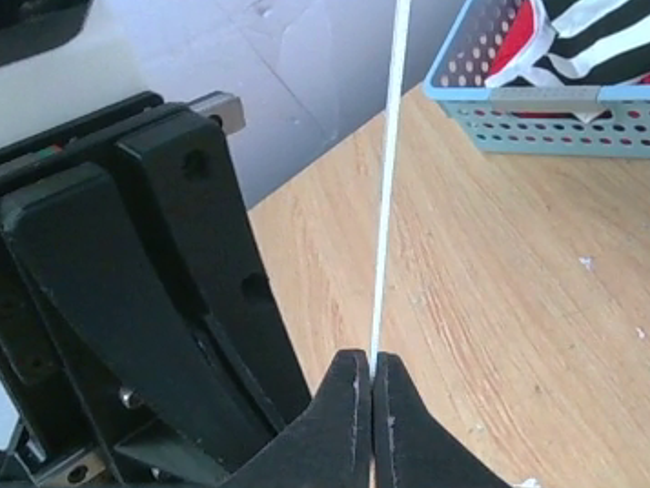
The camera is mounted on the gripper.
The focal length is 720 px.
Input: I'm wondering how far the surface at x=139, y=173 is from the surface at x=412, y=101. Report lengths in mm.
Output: Approx. 557 mm
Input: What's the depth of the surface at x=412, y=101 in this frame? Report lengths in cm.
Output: Approx. 68.9 cm
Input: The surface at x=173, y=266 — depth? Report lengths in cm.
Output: Approx. 16.9 cm
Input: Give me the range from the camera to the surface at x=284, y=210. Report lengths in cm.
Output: Approx. 71.3 cm
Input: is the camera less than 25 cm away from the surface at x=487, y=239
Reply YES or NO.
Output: NO
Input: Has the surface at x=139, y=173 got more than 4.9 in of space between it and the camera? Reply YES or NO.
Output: YES
